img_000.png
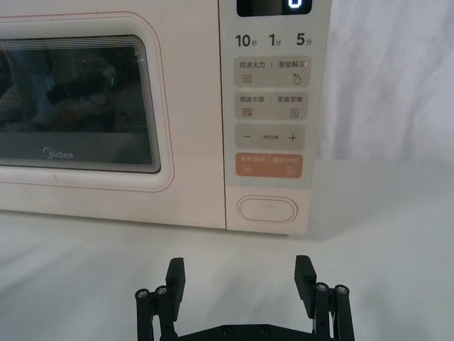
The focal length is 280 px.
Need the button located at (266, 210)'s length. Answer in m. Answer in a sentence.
I'd put the button located at (266, 210) at 0.057 metres.
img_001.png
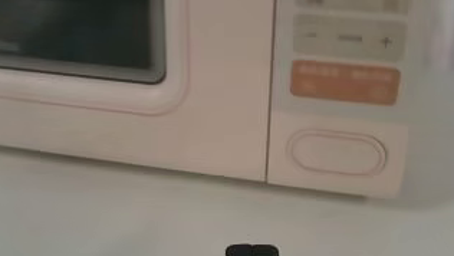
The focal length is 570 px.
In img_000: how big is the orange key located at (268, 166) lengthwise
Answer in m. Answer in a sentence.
It comes to about 0.059 metres.
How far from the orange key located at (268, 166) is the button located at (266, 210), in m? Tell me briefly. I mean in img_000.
Around 0.047 metres, point to point.
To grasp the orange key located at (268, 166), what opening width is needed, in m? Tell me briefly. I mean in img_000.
Looks like 0.022 metres.
